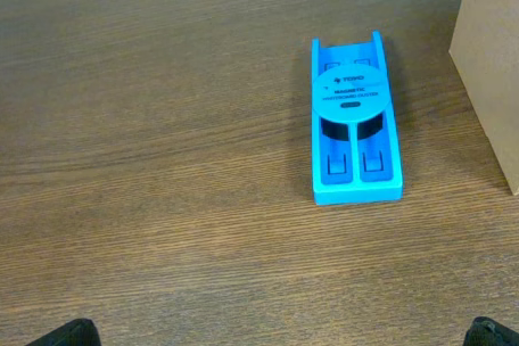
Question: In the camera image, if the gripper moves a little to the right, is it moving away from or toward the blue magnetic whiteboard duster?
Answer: Toward

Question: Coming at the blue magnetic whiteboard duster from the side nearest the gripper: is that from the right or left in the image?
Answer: Left

